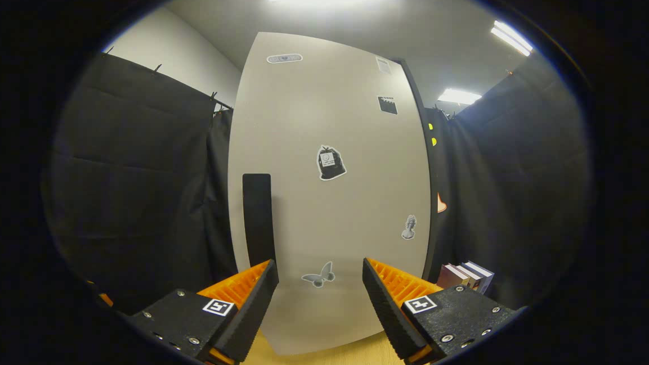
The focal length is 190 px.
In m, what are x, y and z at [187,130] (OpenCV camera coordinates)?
(-0.919, -0.397, 0.916)

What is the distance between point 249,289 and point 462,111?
1.595 metres

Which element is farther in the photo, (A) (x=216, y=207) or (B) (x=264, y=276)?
(A) (x=216, y=207)

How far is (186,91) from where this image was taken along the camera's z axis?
0.898 metres

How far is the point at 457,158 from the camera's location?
1.023 metres

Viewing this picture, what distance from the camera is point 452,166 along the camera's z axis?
3.440 feet

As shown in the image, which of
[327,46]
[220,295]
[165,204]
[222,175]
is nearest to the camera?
[220,295]

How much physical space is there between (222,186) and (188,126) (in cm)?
58.5

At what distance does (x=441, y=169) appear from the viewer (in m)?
1.045

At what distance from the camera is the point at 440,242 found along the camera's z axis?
0.894 m

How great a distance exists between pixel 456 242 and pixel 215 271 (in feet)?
4.773

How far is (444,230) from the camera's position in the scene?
910mm

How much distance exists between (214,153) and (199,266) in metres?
0.777

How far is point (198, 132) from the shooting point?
97.2 centimetres

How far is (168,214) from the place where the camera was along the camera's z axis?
0.667 m

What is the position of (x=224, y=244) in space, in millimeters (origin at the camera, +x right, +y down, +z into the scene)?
(-527, 378, 800)

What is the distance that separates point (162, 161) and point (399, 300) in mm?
1142

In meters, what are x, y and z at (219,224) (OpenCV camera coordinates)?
(-0.558, 0.254, 0.824)

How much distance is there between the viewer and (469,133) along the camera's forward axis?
936 millimetres

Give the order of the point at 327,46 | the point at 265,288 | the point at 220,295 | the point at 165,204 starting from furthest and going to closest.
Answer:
the point at 165,204
the point at 327,46
the point at 265,288
the point at 220,295

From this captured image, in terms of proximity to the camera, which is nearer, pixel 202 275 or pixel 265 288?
pixel 265 288

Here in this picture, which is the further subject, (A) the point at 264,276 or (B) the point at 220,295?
(A) the point at 264,276

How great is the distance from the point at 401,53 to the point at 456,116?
1416 millimetres
